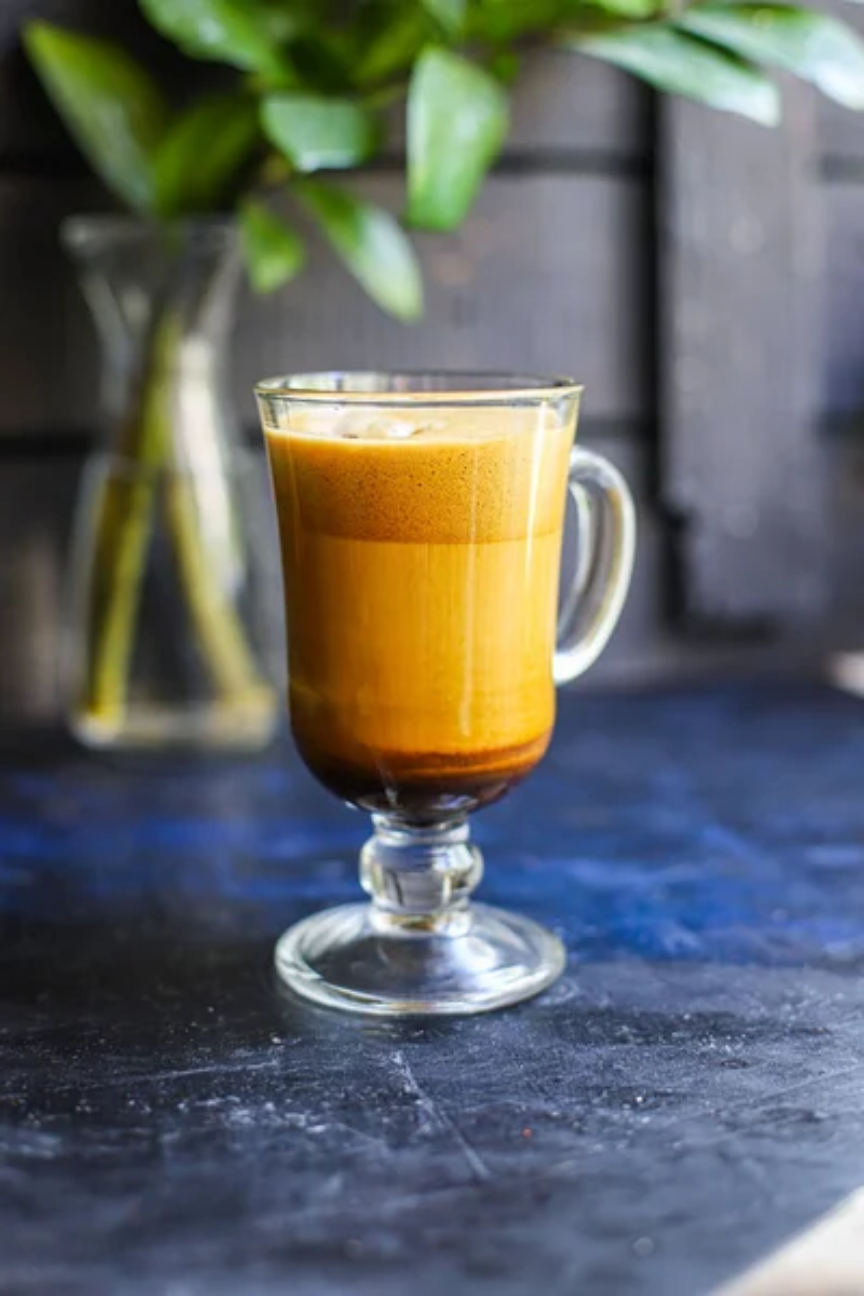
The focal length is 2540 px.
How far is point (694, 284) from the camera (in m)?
0.902
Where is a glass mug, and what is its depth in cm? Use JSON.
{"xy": [433, 655], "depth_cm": 59.2}
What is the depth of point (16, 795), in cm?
76.9
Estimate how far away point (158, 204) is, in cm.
78.4
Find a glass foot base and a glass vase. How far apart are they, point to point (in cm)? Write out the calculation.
Glass foot base: pixel (417, 962), depth ≈ 61.4 cm
Glass vase: pixel (167, 506), depth ≈ 80.2 cm
Difference in the image plane ≈ 14.5 cm
Depth difference = 80.2 - 61.4 = 18.8 cm
Straight-line distance = √(difference in the image plane² + depth difference²) = √(14.5² + 18.8²) = 23.7 cm
